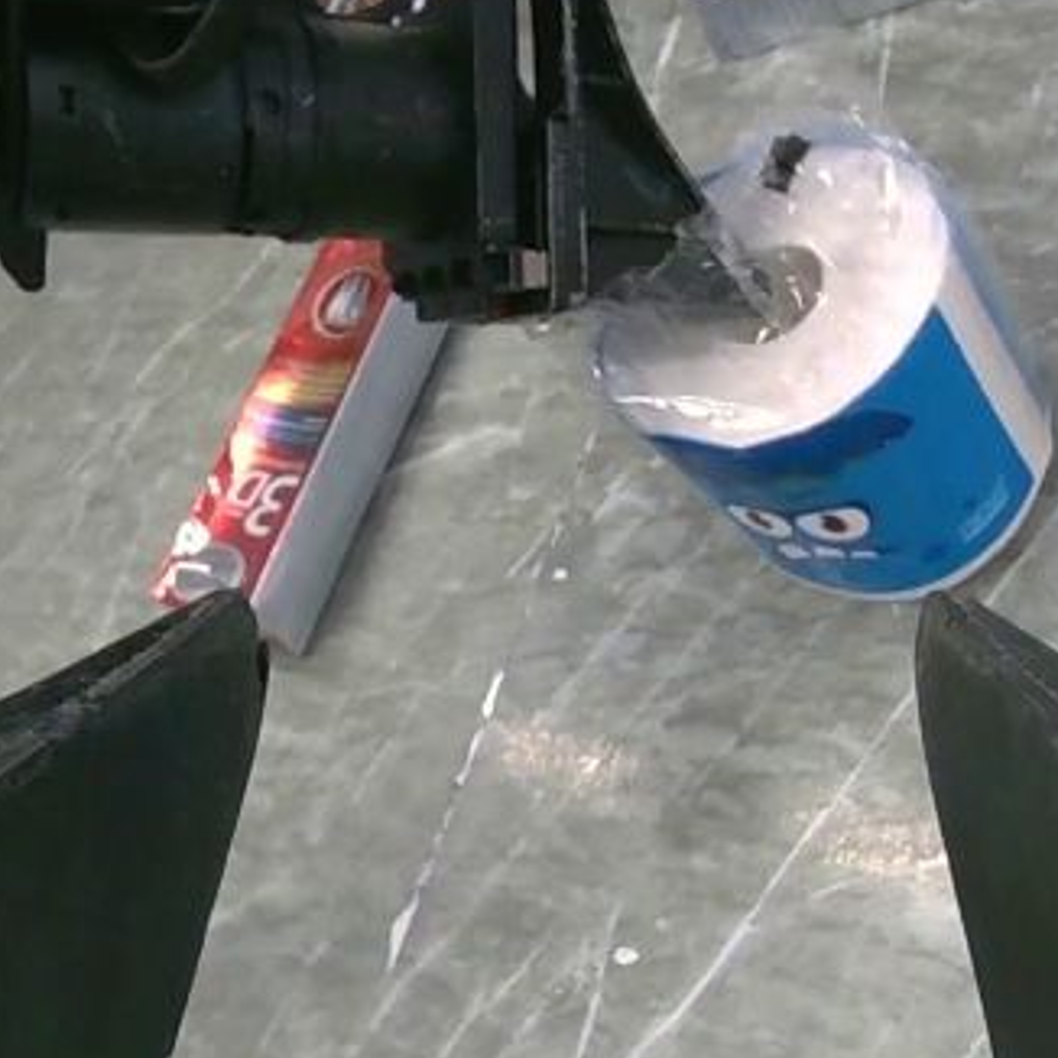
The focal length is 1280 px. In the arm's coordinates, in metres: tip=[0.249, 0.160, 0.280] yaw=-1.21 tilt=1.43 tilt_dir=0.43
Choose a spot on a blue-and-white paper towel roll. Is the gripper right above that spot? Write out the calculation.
Blue-and-white paper towel roll: at (868, 439)
Where the gripper would land: (1023, 978)
Error right in the picture ≈ -0.004 m
Error up in the picture ≈ 0.122 m
Picture right, in the arm's axes = (cos(yaw), sin(yaw)) = (cos(-1.21), sin(-1.21)) = (0.353, -0.936)
Picture up, in the arm's axes = (-sin(yaw), cos(yaw)) = (0.936, 0.353)
Move = error right × picture right + error up × picture up = -0.004 × (0.353, -0.936) + 0.122 × (0.936, 0.353) = (0.113, 0.047) m
Goal = tip + move = (0.249, 0.160) + (0.113, 0.047) = (0.362, 0.207) m
Distance to move = √(0.113² + 0.047²) = 0.122 m
Lined up (within 0.02 m)? 0.122 ≥ 0.02, so no
